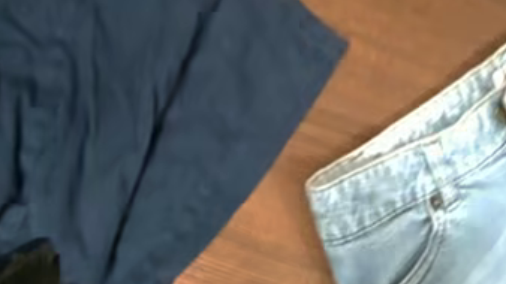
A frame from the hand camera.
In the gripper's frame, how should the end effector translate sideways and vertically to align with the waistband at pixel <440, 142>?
10.3 centimetres to the right and 11.9 centimetres down

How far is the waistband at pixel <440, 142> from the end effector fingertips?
about 28.2 centimetres

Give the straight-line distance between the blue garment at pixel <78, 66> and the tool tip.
about 22.0 centimetres

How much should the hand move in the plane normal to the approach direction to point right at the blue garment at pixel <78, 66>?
12.4 centimetres to the left and 3.5 centimetres down

